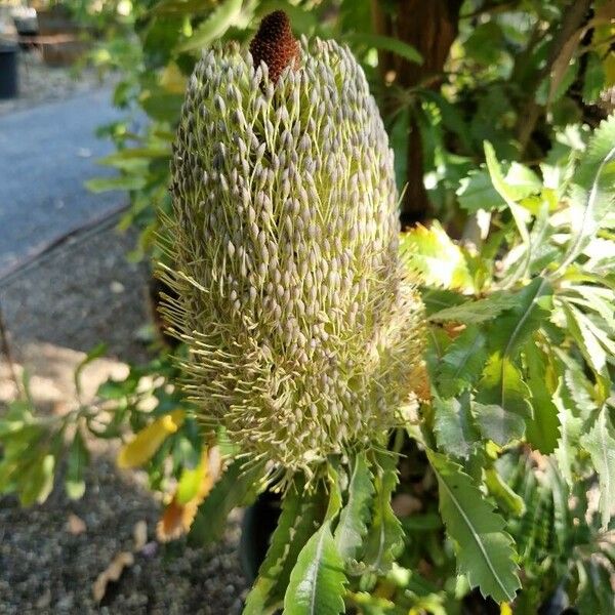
Say how far the dry brown leaf at (189,509) is from the serrated leaf at (476,532). 20.3 cm
Measure how much further back the dry brown leaf at (189,509) is relative to the serrated leaf at (476,532). 15.8 cm
How far is the spot at pixel (256,392) from the banksia plant at (289,252)? 5.9 cm
The banksia plant at (289,252) is how far from the camera? 37.2 cm
Where along the depth axis is the spot at pixel (295,217), counting from the camera? 36.7 cm
Which lies at a shorter distance from the camera: the spot at pixel (523,128) or the spot at pixel (369,235)? the spot at pixel (369,235)
How much distance lies between the spot at pixel (369,235) and the spot at pixel (295,217), point to point? 3.1 cm
